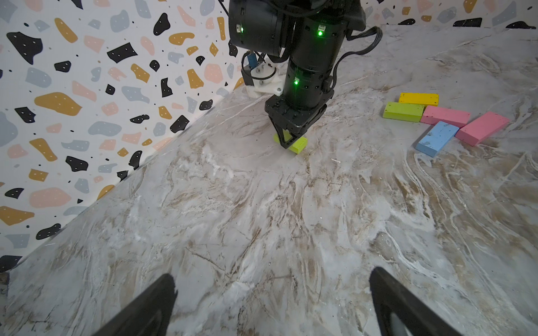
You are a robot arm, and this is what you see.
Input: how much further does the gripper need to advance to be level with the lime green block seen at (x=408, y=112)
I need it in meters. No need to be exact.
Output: 0.30 m
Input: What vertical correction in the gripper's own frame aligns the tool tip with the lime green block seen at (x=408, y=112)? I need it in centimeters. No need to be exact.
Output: up by 3 cm
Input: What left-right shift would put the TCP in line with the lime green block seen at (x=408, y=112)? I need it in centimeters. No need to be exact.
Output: right by 27 cm
